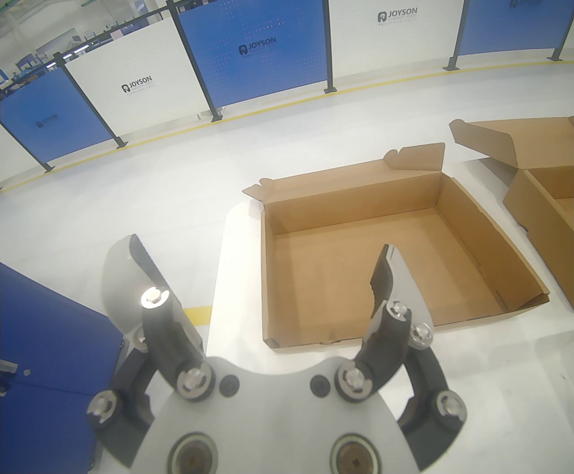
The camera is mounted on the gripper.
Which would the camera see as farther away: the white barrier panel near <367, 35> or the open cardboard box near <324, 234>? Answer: white barrier panel
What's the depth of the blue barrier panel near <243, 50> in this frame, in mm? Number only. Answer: 2411
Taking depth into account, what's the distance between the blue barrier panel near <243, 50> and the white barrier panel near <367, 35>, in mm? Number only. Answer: 1439
